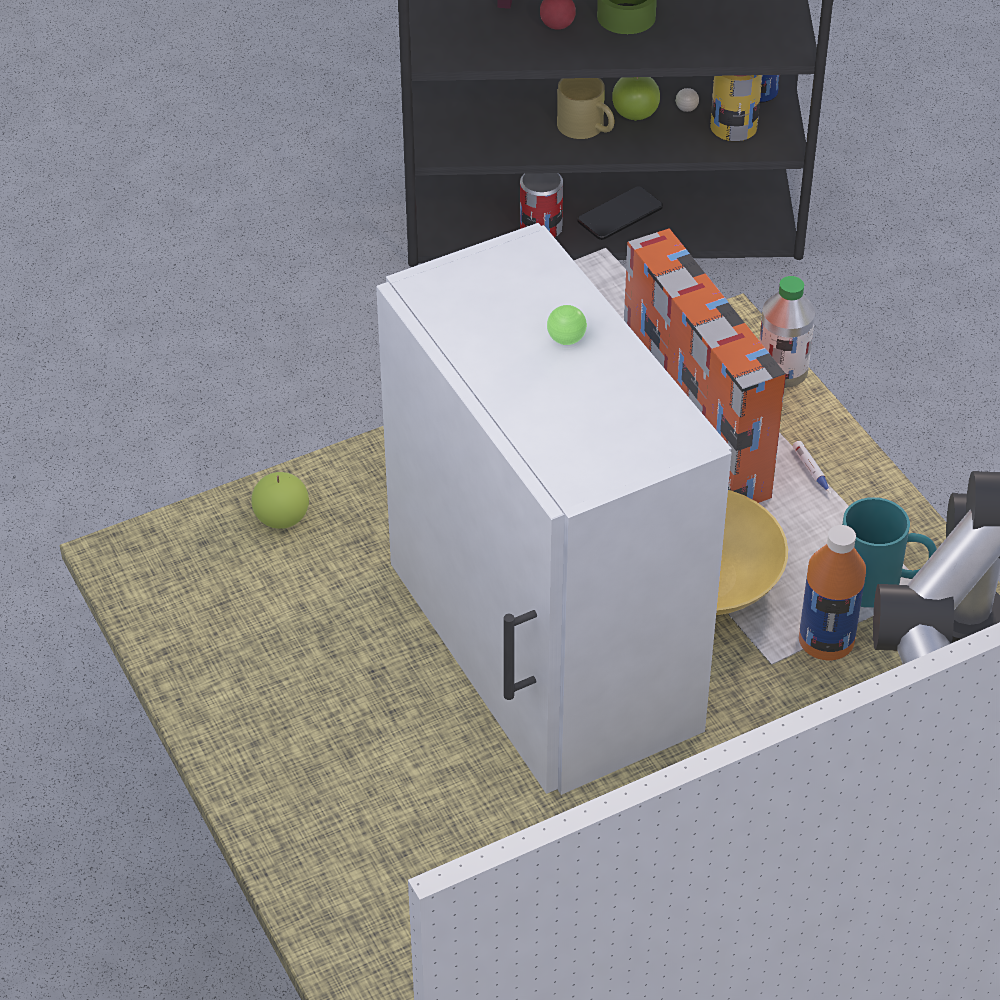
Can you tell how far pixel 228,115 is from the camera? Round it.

roughly 4.5 m

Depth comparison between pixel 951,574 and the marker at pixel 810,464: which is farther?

the marker at pixel 810,464

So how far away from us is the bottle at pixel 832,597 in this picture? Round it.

roughly 2.7 m

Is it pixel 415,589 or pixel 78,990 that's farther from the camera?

pixel 78,990

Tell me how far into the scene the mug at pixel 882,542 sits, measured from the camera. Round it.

roughly 2.8 m

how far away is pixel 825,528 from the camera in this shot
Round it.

roughly 2.9 m

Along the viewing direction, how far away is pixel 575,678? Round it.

roughly 2.5 m

